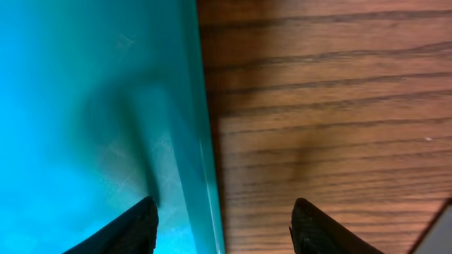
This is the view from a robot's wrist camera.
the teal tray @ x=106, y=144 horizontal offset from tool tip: left: 43 millimetres
